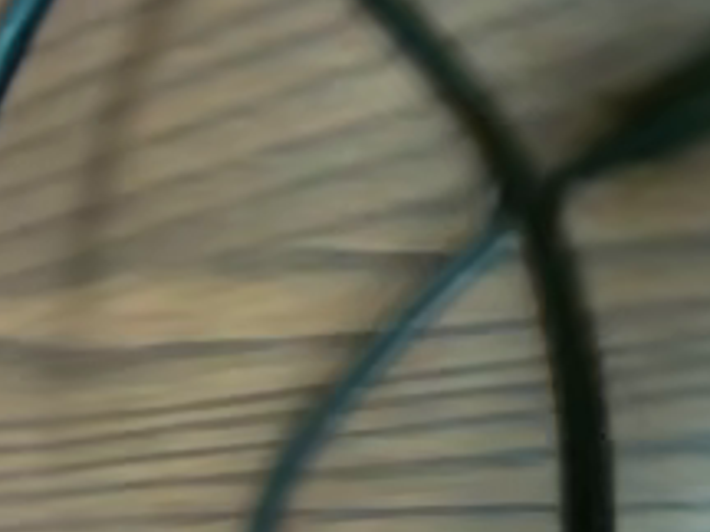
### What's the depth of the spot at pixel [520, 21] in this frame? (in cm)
15.1 cm.

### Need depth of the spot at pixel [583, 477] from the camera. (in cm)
15.9 cm.

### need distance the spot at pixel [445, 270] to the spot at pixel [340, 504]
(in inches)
1.8 in.

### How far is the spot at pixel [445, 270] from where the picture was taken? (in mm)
163 mm.

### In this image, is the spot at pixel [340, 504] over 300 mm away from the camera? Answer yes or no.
No.

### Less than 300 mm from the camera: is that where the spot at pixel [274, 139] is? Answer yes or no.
Yes.

